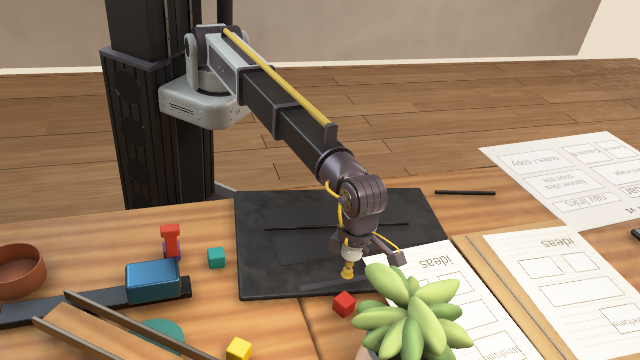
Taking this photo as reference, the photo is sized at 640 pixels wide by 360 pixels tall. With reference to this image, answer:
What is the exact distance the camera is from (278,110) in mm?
1006

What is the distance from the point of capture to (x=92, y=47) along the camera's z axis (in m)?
3.394

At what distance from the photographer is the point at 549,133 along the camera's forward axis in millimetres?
3392

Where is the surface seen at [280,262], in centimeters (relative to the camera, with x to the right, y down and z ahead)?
(-8.7, 18.1, 104.9)

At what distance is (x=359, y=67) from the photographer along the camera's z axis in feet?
13.141

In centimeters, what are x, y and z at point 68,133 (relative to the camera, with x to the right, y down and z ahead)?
(-143.6, -26.6, 273.0)

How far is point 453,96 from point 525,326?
297.5cm

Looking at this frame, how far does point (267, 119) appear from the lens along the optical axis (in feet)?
3.486

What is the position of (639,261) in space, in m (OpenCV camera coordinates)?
(0.810, 0.207, 1.211)

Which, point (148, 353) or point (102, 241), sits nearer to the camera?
point (148, 353)

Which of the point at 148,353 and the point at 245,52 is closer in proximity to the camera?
the point at 148,353

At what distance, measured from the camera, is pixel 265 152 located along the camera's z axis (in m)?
2.792

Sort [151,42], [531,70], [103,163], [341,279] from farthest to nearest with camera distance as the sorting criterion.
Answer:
[531,70] > [103,163] > [151,42] > [341,279]

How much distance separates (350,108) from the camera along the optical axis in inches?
132.74

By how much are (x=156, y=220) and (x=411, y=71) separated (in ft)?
10.838

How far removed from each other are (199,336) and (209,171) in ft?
3.569

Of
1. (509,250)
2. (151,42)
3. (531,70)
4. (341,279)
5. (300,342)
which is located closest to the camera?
(300,342)

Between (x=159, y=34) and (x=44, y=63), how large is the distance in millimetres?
2456

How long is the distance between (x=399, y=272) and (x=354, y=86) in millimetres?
3038

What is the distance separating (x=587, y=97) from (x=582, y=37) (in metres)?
1.131

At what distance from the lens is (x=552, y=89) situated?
407.4cm

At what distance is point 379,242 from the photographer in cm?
83.7

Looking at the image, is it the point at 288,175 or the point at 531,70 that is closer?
the point at 288,175
